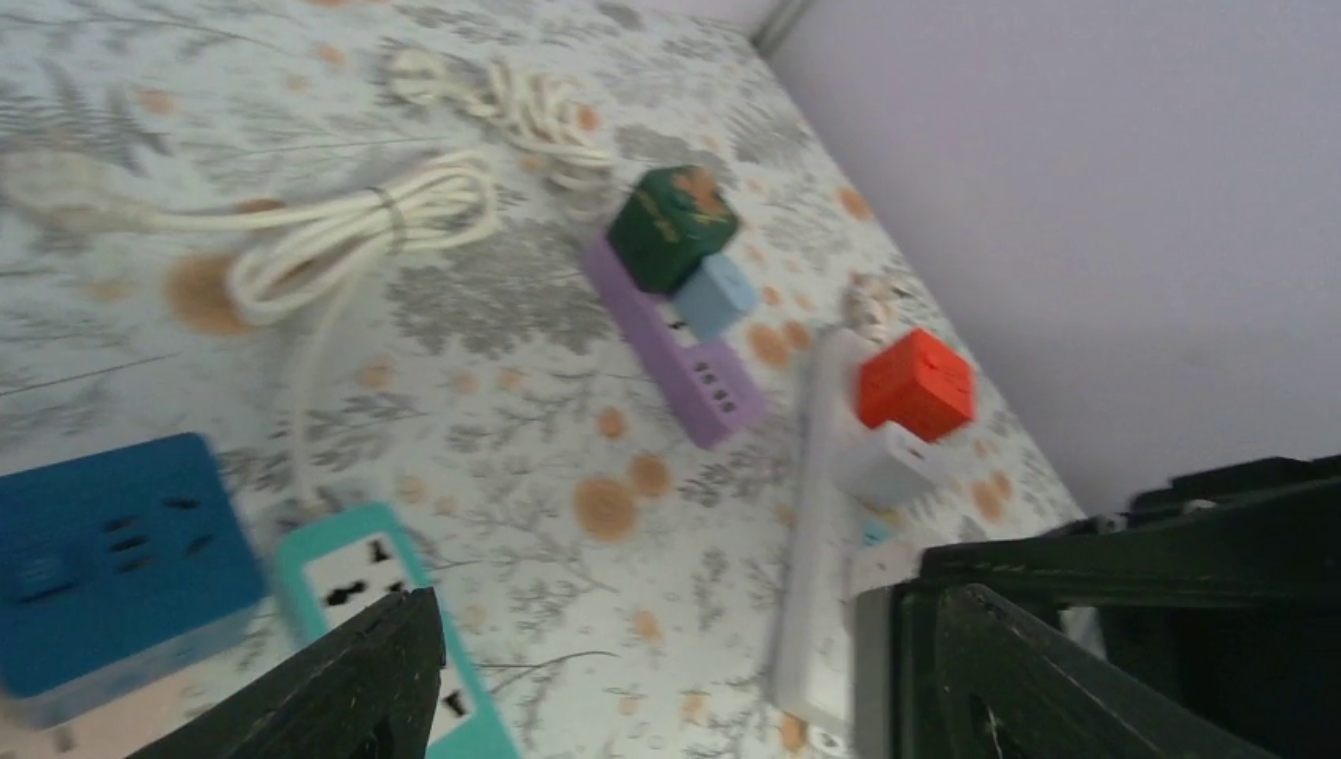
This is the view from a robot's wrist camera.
[INFO] the green cube measured width (millimetres): 79
[INFO] depth reading for the green cube (millimetres): 404
